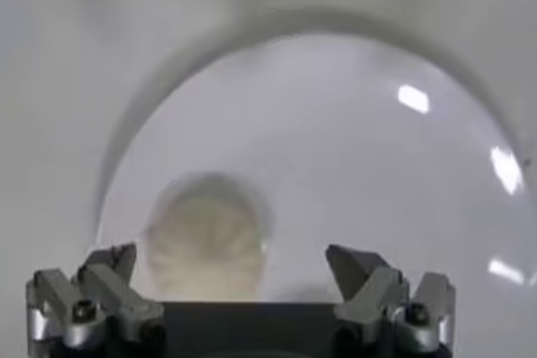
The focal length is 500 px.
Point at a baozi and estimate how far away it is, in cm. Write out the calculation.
Location: (206, 238)
Edges: (148, 246), (263, 246)
Size in the image = 263 - 148 = 115 px
Actual size ≈ 8.3 cm
Depth = focal length · actual size / size in the image = 500 · 8.3 / 115 = 36.1 cm
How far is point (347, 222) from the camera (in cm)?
37.0
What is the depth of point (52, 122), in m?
0.360
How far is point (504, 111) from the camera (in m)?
0.379
